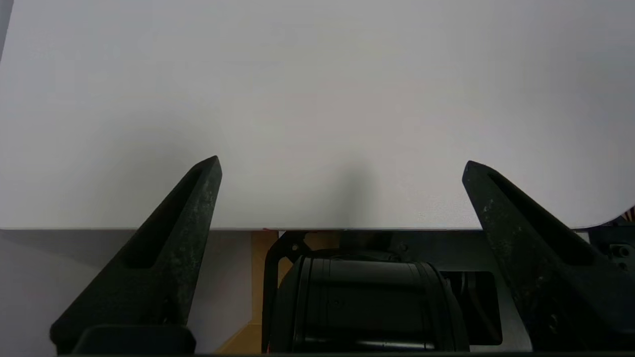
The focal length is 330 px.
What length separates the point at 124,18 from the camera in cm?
23.7

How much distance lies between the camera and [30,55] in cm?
23.4

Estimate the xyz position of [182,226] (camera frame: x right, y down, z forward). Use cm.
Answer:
(-3.4, 1.2, 8.3)

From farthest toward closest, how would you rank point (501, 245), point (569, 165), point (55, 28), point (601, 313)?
point (55, 28) > point (569, 165) > point (501, 245) > point (601, 313)

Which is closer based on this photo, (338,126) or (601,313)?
(601,313)

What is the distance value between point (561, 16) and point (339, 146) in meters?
0.173

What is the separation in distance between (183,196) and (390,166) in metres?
0.134

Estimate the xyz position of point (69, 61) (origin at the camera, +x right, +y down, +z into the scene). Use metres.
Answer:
(-0.178, -0.084, 0.231)

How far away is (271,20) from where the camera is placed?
22.9cm

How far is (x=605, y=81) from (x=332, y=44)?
17.5 centimetres

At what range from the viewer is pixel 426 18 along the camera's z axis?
0.727ft

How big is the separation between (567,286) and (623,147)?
0.184 meters

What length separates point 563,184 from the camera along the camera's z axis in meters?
0.192

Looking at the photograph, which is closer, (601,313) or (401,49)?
(601,313)

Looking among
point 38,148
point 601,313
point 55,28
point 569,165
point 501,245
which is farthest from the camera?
point 55,28

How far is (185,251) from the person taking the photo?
0.084 meters

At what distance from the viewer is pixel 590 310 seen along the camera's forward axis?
0.064m

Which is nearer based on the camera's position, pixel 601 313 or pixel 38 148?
pixel 601 313

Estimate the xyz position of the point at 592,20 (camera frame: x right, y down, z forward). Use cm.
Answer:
(18.1, -10.4, 21.4)

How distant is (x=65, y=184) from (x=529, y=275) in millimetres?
254

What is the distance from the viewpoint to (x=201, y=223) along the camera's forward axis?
0.099 m

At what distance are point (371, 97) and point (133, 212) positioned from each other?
168 millimetres

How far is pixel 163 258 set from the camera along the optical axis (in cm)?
7.4
